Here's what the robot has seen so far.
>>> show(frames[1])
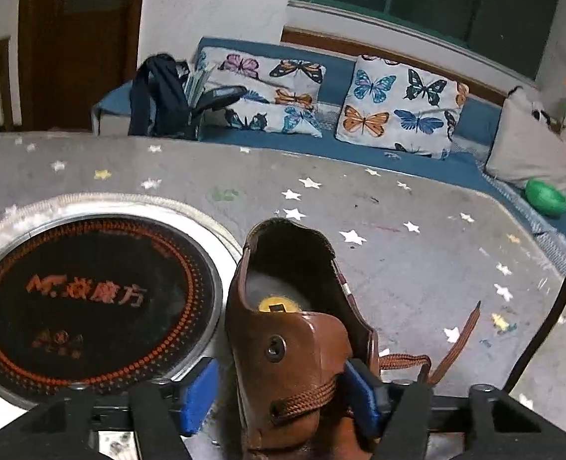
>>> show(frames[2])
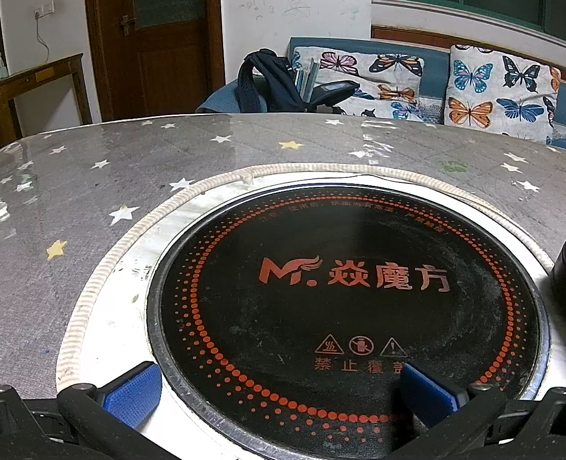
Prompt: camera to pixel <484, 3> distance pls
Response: The depth is 196.1 centimeters.

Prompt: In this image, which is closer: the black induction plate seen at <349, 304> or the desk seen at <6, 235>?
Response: Should be the black induction plate.

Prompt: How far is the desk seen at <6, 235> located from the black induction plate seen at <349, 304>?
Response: ~28.9 centimeters

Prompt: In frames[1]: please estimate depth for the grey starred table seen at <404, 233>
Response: It's 43.7 centimeters away.

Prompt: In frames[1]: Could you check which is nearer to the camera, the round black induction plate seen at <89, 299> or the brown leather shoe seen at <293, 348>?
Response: The brown leather shoe is the nearer one.

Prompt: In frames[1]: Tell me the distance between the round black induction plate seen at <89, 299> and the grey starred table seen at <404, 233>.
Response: About 35.3 centimeters.

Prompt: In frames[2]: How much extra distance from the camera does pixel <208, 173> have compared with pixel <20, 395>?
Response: 20.0 centimeters farther.

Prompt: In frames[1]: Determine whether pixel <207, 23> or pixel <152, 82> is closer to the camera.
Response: Pixel <152, 82>.

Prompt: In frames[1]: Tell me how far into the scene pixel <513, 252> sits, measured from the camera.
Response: About 46.4 centimeters from the camera.

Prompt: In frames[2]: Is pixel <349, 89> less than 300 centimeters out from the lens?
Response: Yes.

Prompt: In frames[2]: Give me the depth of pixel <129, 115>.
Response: That's 226.4 centimeters.

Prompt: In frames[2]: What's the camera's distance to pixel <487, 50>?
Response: Roughly 144.7 centimeters.

